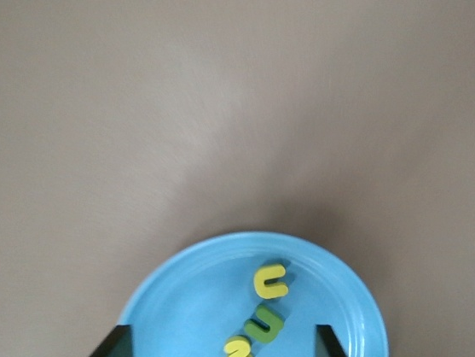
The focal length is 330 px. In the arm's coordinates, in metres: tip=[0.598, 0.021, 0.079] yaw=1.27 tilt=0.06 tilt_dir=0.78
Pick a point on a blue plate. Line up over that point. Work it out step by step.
Blue plate: at (194, 303)
Where the gripper would land: (225, 281)
Error right in the picture ≈ -0.023 m
Error up in the picture ≈ -0.017 m
Picture right, in the arm's axes = (cos(yaw), sin(yaw)) = (cos(1.27), sin(1.27)) = (0.296, 0.955)
Picture up, in the arm's axes = (-sin(yaw), cos(yaw)) = (-0.955, 0.296)
Move = error right × picture right + error up × picture up = -0.023 × (0.296, 0.955) + (-0.017) × (-0.955, 0.296) = (0.009, -0.027) m
New position = tip + move = (0.598, 0.021) + (0.009, -0.027) = (0.607, -0.006) m
Distance to move = √(0.009² + (-0.027)²) = 0.028 m
Already lined up (within 0.02 m)? 0.028 ≥ 0.02, so no
